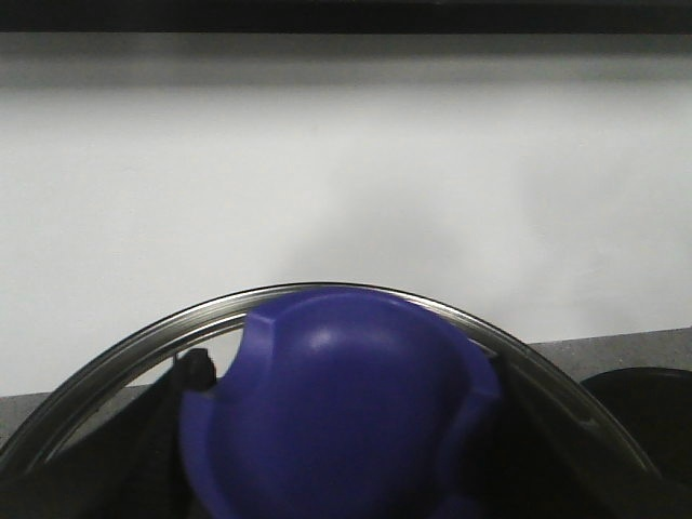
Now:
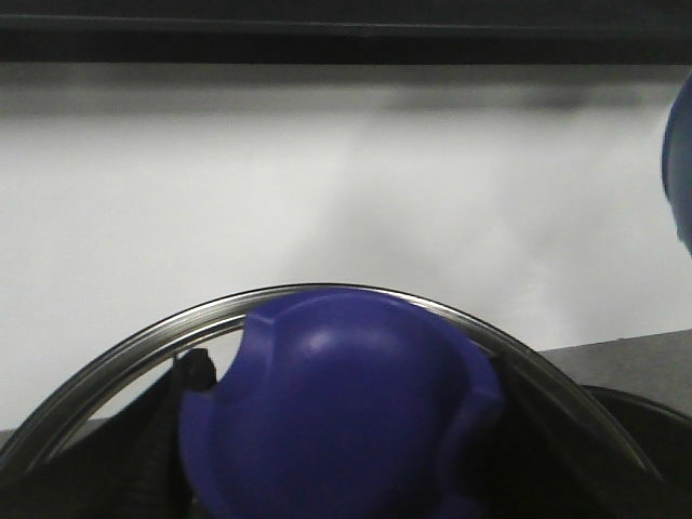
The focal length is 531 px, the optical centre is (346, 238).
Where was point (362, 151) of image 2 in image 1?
[432, 125]
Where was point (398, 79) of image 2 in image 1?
[473, 49]
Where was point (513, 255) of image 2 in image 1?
[583, 236]
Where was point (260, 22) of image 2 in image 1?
out of view
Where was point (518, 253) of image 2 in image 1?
[589, 234]
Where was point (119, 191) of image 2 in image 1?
[192, 163]
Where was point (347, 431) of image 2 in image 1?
moved
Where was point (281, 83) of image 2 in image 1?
[354, 54]
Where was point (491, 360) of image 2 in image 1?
on the gripper
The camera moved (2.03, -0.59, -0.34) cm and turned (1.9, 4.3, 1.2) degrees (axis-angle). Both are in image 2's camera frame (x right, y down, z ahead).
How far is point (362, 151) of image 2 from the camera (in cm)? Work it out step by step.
In image 1: (432, 125)
Lens distortion: small
Without the rotation = (432, 125) rotated by (-1.9, -4.3, -1.2) degrees = (389, 143)
Shift in x = 389 − 362 = 27 px
Pixels from centre = 389 − 346 = 43 px
Depth = (focal length × move right − pixels from centre × move ahead) ÷ shift = (531 × 2.03 − 43 × (-0.34)) ÷ 27 = (1077.93 − (-14.62)) ÷ 27 = 1092.55 ÷ 27 = 40.5 cm
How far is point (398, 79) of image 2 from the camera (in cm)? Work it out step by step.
In image 1: (473, 49)
Lens distortion: small
Without the rotation = (473, 49) rotated by (-1.9, -4.3, -1.2) degrees = (427, 69)
Shift in x = 427 − 398 = 29 px
Pixels from centre = 427 − 346 = 81 px
Depth = (focal length × move right − pixels from centre × move ahead) ÷ shift = (531 × 2.03 − 81 × (-0.34)) ÷ 29 = (1077.93 − (-27.54)) ÷ 29 = 1105.47 ÷ 29 = 38.1 cm
